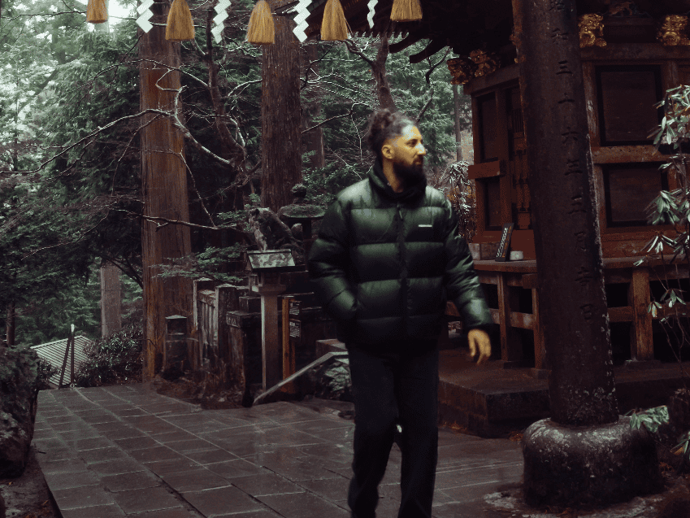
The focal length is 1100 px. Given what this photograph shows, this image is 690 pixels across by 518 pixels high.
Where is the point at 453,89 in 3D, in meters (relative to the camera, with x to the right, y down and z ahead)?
(2.05, -3.16, 20.59)

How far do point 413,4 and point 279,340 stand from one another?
4157 mm

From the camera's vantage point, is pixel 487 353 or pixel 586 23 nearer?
pixel 487 353

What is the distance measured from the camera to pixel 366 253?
4.32 metres

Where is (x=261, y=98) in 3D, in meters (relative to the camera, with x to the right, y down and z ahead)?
(-1.09, -2.14, 14.85)

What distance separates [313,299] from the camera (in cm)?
1121

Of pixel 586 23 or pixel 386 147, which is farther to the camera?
pixel 586 23

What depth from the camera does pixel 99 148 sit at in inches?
688

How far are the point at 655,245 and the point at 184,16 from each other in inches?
147

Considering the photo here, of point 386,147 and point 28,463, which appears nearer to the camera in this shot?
point 386,147

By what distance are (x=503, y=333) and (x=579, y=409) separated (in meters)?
3.98

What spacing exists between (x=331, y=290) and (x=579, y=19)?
18.4ft

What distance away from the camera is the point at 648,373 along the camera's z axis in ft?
27.9

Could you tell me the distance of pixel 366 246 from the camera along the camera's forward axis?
4331 mm

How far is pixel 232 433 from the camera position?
895 cm

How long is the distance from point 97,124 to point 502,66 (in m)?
8.67

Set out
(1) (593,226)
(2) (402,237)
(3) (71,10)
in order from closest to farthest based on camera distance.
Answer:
(2) (402,237) → (1) (593,226) → (3) (71,10)

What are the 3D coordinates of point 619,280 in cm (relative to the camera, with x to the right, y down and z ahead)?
(228, 18, 899)

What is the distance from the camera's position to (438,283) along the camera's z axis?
4.37m

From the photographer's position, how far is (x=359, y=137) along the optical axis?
58.6 feet

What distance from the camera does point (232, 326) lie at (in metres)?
11.6

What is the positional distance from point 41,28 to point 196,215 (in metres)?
5.64

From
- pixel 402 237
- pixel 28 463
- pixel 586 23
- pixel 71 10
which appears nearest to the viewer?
pixel 402 237
